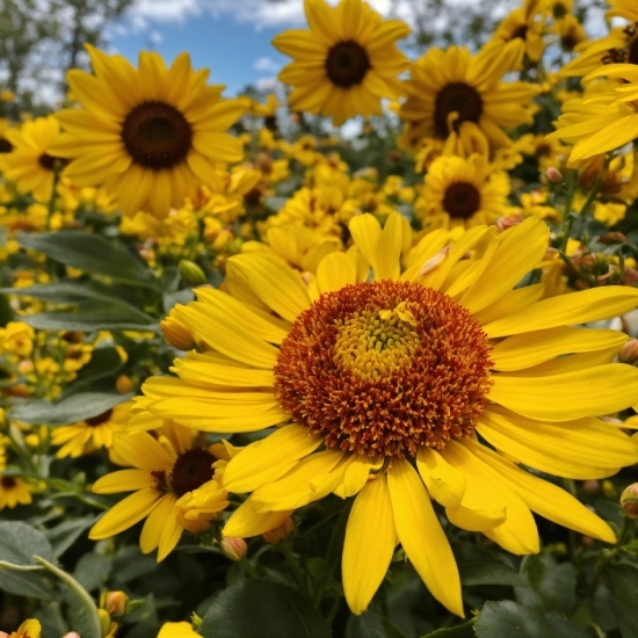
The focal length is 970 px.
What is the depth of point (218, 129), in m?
0.509
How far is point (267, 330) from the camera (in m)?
0.380
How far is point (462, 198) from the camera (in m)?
0.584
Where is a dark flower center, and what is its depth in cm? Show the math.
Location: (157, 135)
Edges: (125, 118), (187, 152)
Apparent size = √((187 - 125)² + (152 - 118)²) = 71 px
True size ≈ 3.6 cm
Depth = focal length × true size / apparent size = 970 × 3.6 / 71 = 49.2 cm
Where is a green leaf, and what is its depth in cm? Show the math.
Location: (89, 255)
Edges: (19, 234), (152, 275)
Apparent size = √((152 - 19)² + (275 - 234)²) = 139 px
True size ≈ 7.2 cm
Depth = focal length × true size / apparent size = 970 × 7.2 / 139 = 50.2 cm
